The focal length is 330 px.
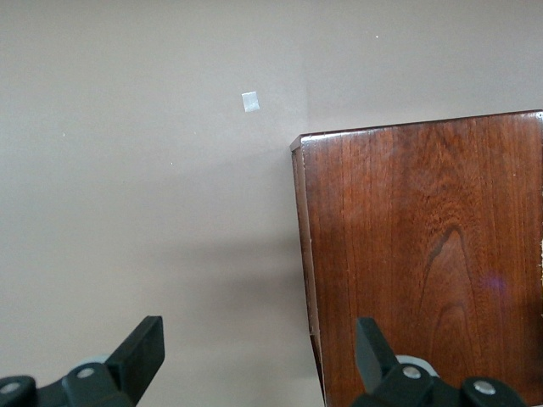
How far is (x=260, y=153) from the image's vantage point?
21.53 inches

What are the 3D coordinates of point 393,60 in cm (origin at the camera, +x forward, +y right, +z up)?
(53.1, 19.4, 23.8)

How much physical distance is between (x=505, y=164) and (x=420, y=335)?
0.681 feet

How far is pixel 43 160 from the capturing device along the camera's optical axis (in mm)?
544

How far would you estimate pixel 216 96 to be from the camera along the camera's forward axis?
1.751ft

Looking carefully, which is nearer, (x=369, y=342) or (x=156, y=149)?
(x=369, y=342)

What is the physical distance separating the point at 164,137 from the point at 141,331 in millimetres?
449

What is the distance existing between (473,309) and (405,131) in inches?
8.35

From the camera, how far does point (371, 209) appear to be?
1.144 ft

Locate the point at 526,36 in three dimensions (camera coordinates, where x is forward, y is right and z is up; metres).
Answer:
(0.527, 0.407, 0.276)

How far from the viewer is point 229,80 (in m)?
0.531

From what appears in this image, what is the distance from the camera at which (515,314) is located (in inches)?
14.44

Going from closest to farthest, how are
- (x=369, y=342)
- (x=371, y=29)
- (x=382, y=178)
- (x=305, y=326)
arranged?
(x=369, y=342) < (x=382, y=178) < (x=371, y=29) < (x=305, y=326)

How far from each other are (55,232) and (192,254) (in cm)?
23.7

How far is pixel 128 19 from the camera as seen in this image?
1.695 feet

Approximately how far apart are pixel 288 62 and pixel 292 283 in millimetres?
371

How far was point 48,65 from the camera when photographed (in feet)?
1.721

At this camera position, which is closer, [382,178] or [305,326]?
[382,178]

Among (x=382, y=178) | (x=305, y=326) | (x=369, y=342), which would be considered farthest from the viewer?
(x=305, y=326)

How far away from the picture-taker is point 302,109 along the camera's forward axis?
539 mm

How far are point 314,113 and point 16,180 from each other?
1.676 ft

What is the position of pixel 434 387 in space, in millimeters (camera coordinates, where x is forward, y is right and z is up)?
(97, 48, -54)
